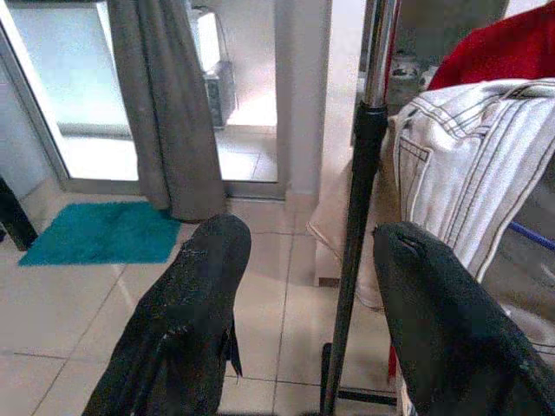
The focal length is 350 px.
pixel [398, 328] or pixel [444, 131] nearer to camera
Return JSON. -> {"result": "pixel [398, 328]"}
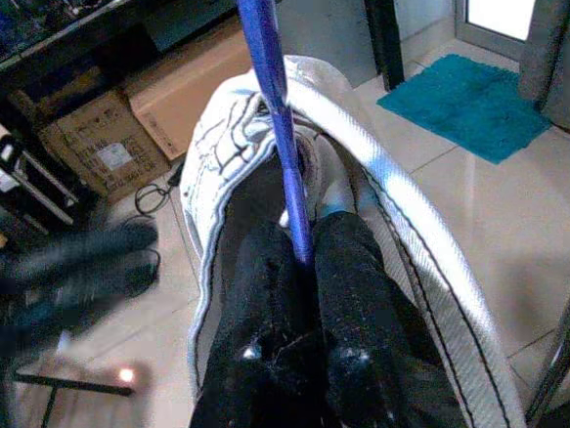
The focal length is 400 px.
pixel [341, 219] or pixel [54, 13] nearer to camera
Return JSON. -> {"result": "pixel [341, 219]"}
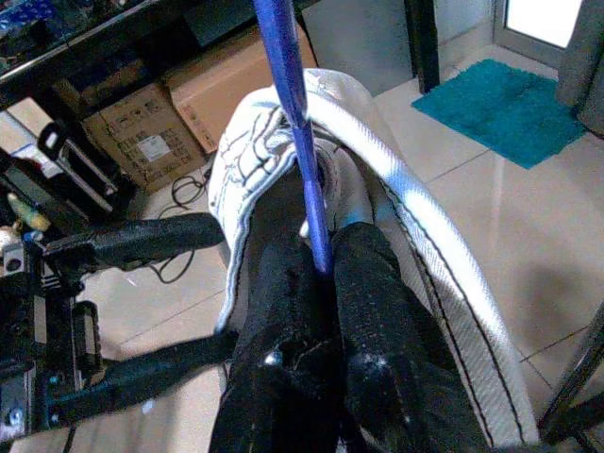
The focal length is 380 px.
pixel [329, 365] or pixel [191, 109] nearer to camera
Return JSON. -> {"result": "pixel [329, 365]"}
